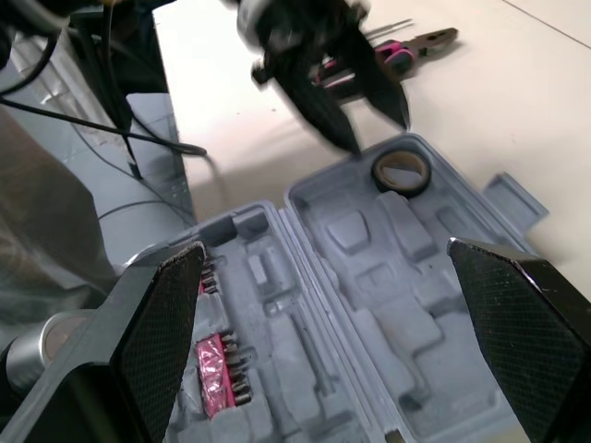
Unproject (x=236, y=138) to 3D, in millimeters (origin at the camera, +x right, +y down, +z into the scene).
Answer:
(-61, -85, 366)

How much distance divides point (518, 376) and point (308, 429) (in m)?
0.152

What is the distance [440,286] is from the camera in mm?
221

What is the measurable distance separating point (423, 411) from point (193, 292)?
0.516ft

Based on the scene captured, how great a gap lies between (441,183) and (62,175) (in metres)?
0.754

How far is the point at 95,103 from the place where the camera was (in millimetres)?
1174

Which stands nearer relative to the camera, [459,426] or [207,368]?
[459,426]

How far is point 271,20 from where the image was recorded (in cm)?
20.7

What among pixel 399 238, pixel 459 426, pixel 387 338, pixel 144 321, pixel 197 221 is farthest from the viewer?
pixel 197 221

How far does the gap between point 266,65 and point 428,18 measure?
282 mm

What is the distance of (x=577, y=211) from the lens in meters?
0.239

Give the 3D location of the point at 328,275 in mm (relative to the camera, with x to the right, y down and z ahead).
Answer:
(21, 35, 240)

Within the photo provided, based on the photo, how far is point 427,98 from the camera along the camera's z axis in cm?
33.5

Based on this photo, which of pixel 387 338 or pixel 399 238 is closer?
pixel 387 338

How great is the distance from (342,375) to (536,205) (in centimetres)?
15.5

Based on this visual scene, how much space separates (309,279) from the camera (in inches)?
9.34

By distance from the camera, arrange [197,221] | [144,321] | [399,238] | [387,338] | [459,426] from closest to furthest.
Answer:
[144,321] → [459,426] → [387,338] → [399,238] → [197,221]

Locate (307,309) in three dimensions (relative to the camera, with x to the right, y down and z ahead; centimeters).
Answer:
(0.7, 5.5, 22.8)

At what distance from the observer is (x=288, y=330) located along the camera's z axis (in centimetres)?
22.6

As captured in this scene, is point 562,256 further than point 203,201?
No

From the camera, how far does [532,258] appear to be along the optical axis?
0.249ft

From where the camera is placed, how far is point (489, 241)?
0.234m

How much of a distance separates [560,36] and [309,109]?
29.8 cm
